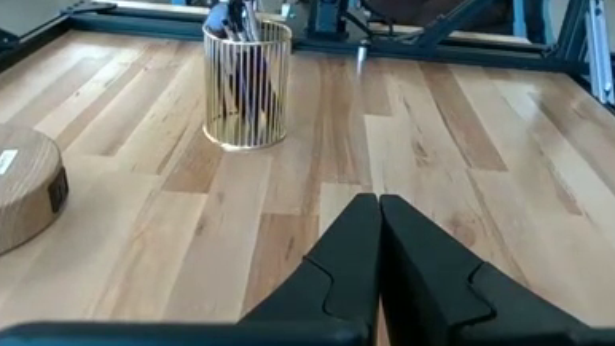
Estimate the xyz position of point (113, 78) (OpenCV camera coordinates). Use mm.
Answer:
(-222, -109, 600)

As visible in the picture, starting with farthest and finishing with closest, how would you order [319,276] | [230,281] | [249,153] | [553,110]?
[553,110] > [249,153] > [230,281] > [319,276]

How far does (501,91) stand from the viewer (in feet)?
2.143

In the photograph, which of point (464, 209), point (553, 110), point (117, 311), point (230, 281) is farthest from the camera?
point (553, 110)

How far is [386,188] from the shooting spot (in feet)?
1.433

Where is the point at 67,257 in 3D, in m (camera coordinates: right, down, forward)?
(-0.154, 0.054, 0.346)

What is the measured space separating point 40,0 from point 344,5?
3447 millimetres

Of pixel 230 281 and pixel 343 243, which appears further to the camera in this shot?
pixel 230 281

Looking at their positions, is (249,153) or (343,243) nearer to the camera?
(343,243)

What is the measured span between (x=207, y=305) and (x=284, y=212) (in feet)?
0.340

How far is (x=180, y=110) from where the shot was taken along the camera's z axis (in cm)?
53.7

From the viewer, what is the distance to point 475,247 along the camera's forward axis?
37.7 cm

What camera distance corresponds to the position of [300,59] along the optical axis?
0.705 m

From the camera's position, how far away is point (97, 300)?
316mm

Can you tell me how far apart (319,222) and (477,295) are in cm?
32.9

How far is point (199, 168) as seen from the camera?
44.6 cm

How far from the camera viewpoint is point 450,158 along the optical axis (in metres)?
0.488

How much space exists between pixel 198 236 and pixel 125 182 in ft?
0.303

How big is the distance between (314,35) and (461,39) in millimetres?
236

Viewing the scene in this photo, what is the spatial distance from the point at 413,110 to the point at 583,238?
24.1cm

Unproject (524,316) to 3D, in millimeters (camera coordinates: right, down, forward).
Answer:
(25, 17, 59)

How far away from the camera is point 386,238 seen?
0.086 metres

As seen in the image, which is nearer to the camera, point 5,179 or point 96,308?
point 96,308
